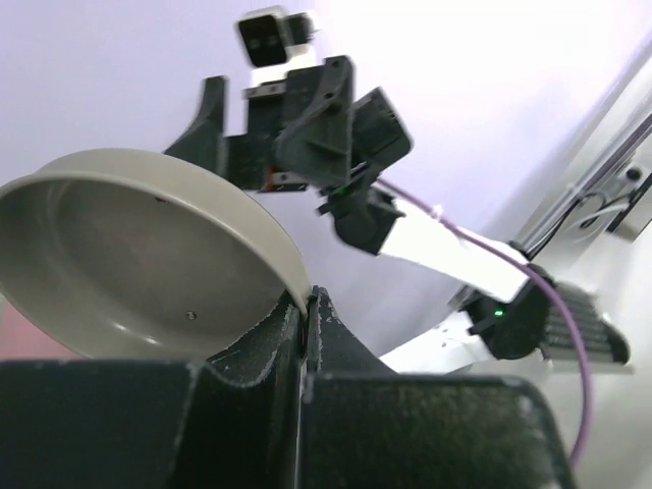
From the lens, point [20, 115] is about 68 cm away.
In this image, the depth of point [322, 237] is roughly 80 cm.
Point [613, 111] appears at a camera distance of 74 cm.
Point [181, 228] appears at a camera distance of 14 cm.
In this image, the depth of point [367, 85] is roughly 70 cm.
